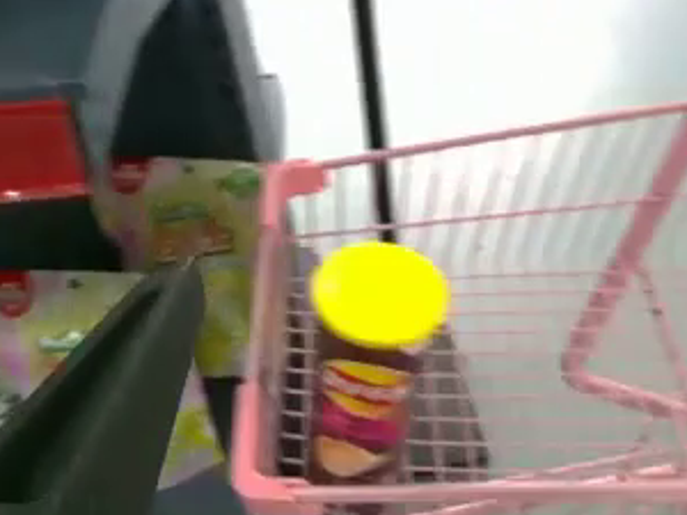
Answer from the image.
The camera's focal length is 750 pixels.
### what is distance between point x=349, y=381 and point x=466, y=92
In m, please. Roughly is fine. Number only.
1.73

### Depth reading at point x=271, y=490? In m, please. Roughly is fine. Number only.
0.41

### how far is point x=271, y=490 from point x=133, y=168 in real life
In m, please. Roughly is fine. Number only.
0.37

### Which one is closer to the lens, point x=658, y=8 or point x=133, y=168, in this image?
point x=133, y=168

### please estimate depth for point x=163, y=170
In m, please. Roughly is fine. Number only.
0.68

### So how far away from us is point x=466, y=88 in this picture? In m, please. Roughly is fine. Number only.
2.03

